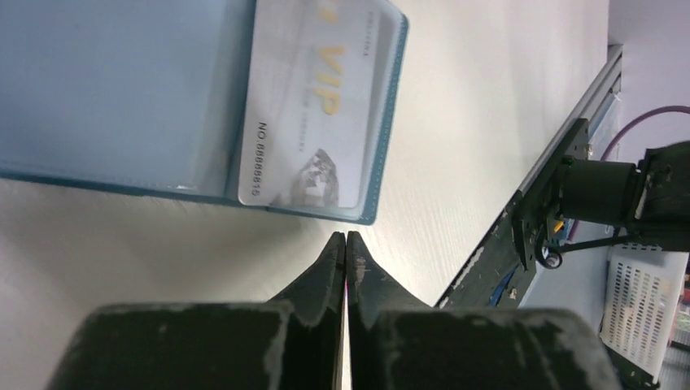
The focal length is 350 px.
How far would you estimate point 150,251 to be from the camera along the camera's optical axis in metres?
0.109

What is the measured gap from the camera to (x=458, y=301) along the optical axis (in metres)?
0.261

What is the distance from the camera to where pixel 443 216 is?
0.230 metres

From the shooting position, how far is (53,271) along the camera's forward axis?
0.305ft

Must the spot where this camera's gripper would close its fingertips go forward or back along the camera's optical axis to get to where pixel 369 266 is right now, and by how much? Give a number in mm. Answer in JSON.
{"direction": "back", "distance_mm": 46}

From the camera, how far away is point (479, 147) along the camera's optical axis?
25.1 cm

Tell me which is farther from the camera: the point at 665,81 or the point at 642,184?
the point at 665,81

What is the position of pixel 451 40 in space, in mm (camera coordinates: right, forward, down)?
(60, 206, -92)

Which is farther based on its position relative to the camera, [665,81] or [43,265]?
[665,81]

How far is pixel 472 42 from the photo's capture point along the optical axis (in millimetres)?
223

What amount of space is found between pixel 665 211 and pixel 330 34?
310 mm

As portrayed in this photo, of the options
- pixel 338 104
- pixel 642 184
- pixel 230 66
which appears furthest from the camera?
pixel 642 184

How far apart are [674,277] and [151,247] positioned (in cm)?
78.5

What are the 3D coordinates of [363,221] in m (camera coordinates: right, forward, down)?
(0.006, 0.173, 0.012)

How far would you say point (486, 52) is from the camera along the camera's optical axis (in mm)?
238

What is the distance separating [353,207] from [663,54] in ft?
1.928

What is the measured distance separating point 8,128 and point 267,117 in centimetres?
6.6

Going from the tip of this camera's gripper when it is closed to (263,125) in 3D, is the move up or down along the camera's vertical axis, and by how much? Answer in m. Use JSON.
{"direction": "up", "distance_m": 0.043}

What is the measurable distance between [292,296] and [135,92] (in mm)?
74

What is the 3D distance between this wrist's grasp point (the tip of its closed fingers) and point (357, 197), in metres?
0.022

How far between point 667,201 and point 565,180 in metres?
0.080

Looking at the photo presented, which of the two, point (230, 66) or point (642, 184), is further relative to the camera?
point (642, 184)

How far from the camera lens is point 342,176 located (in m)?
0.149

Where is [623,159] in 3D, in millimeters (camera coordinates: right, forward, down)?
(475, 606, -63)

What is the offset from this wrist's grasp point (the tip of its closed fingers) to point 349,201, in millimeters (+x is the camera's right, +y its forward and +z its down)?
(1, 6, -16)

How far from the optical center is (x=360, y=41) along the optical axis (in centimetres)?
14.1

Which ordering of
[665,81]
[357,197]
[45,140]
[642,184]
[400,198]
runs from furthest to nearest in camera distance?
[665,81]
[642,184]
[400,198]
[357,197]
[45,140]
